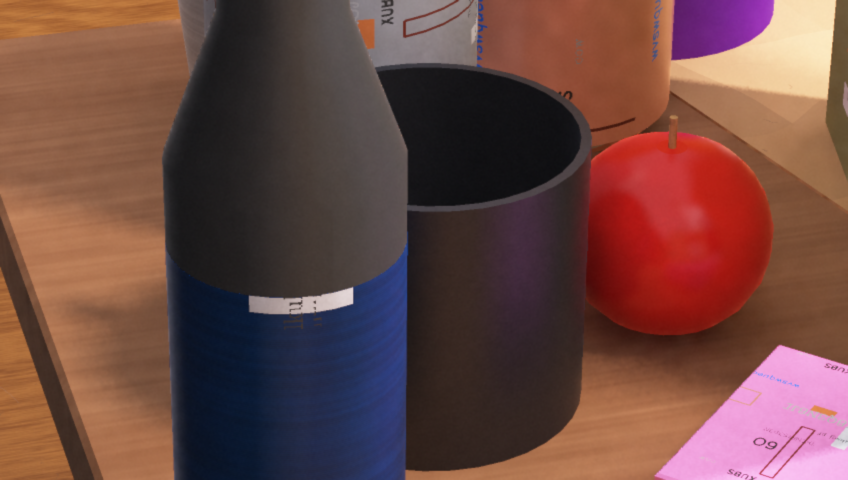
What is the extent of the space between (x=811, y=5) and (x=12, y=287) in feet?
1.101

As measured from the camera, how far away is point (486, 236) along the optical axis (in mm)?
813

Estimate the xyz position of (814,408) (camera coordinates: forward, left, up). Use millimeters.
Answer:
(829, -110, -47)

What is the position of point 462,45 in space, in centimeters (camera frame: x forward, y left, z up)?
(93.5, -1.2, 6.2)

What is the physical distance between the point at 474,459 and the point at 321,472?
122 millimetres

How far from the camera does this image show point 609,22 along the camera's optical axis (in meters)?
0.989

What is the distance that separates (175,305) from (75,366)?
6.89 inches

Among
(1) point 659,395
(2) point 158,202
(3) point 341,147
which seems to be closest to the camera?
(3) point 341,147

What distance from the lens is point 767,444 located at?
81.3 cm

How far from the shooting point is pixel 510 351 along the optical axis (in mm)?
836

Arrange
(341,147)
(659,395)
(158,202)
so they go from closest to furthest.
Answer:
1. (341,147)
2. (659,395)
3. (158,202)

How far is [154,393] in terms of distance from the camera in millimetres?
883

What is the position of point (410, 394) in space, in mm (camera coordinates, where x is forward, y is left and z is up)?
(836, 4, -44)

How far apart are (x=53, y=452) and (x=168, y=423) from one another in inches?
28.93

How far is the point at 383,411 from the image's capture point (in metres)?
0.738

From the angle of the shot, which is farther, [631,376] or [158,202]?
[158,202]

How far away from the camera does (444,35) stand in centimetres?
92.4

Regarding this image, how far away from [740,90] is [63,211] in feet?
0.820

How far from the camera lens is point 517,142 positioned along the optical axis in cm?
88.6

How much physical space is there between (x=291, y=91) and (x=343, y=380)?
3.04 inches

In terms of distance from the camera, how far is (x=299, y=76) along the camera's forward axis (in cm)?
69.1

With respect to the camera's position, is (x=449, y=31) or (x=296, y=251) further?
(x=449, y=31)
